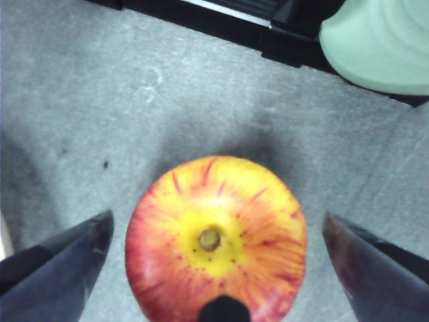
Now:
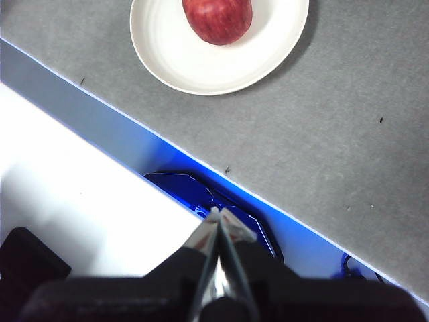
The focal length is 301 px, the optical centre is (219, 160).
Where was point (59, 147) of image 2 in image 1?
out of view
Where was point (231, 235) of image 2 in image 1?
on the gripper
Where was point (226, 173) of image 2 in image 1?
out of view
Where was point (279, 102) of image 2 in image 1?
out of view
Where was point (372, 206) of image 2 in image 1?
out of view
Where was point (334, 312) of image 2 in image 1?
on the gripper
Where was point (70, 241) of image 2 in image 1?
out of view
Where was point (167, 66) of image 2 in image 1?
out of view
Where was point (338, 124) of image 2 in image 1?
out of view
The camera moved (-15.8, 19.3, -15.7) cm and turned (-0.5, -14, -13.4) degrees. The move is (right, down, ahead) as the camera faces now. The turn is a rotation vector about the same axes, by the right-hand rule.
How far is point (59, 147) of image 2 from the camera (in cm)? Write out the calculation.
In image 1: out of view, so can't triangulate
Depth ≈ 38.2 cm
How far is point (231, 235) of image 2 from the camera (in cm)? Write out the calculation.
In image 1: it moves with the camera, so can't triangulate
Depth ≈ 10.5 cm
